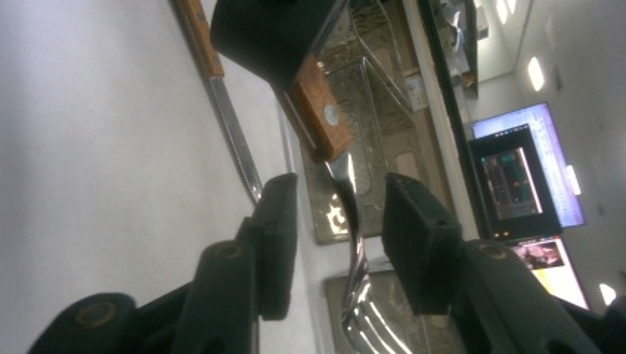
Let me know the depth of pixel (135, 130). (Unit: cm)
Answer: Its depth is about 15.1 centimetres.
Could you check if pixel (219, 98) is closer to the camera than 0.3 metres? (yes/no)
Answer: yes
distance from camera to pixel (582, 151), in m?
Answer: 3.275 metres from the camera.
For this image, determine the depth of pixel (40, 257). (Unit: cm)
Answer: I'd estimate 10.8 centimetres.
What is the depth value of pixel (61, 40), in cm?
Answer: Close to 13.1 centimetres.
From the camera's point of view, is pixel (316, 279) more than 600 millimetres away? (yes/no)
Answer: no
